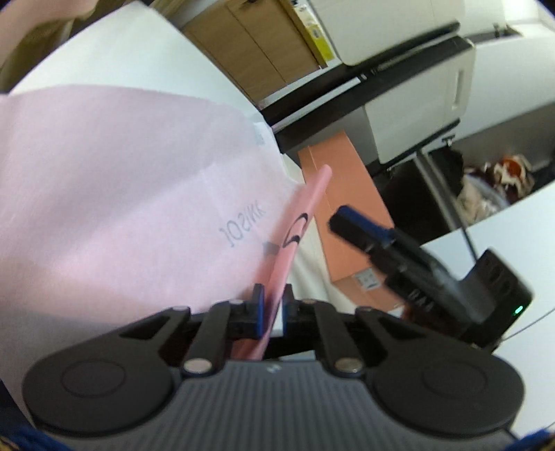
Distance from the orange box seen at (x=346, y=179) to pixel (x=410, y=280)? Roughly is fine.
~340 mm.

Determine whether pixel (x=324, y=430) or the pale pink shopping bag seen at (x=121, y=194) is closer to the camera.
Pixel (x=324, y=430).

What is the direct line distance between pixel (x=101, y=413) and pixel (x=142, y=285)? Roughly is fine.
~75 mm.

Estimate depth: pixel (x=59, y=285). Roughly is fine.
~68 mm.

